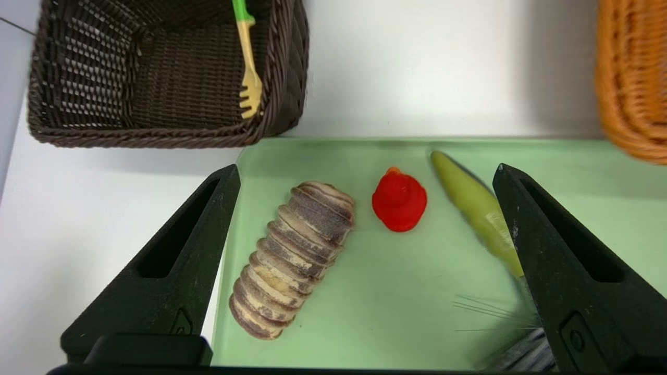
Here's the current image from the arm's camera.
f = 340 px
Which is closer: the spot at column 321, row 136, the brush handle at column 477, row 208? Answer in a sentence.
Comparing the spot at column 321, row 136 with the brush handle at column 477, row 208, the nearer to the camera is the brush handle at column 477, row 208.
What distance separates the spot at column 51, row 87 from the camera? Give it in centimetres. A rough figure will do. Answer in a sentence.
The depth of the spot at column 51, row 87 is 36 cm.
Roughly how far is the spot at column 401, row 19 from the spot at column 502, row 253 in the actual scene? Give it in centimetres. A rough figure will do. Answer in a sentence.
The distance from the spot at column 401, row 19 to the spot at column 502, row 253 is 25 cm.
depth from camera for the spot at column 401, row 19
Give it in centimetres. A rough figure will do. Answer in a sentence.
The spot at column 401, row 19 has a depth from the camera of 34 cm.
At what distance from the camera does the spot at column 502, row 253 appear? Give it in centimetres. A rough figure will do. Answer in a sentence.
The depth of the spot at column 502, row 253 is 25 cm.
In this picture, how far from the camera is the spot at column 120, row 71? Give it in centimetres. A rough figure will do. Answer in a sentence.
Along the camera's viewing axis, the spot at column 120, row 71 is 42 cm out.
